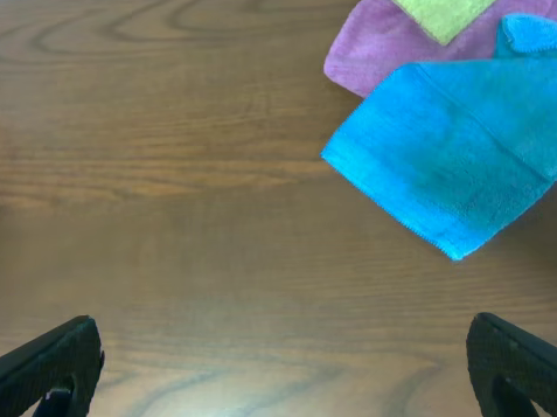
gripper has to go left to reach the blue cloth at (466, 132)?
A) No
B) Yes
=> A)
How much should the claw move across and up or down to aim at the green cloth at (443, 14)?
A) 16 centimeters to the left; 9 centimeters up
B) 16 centimeters to the left; 9 centimeters down
C) 16 centimeters to the right; 9 centimeters up
D) 16 centimeters to the right; 9 centimeters down
=> C)
How far left or right should I steer the arm to line up with the purple cloth at (381, 41)?
A) 11 centimeters to the left
B) 11 centimeters to the right
=> B)
How far does the hand need to go straight ahead to be even with the purple cloth at (381, 41)?
A) 37 centimeters
B) 153 centimeters
C) 75 centimeters
=> A)
How much farther forward along the gripper's axis is the blue cloth at (466, 132) than the fingertips?
A) 28 centimeters
B) 20 centimeters
C) 39 centimeters
D) 54 centimeters
=> A)
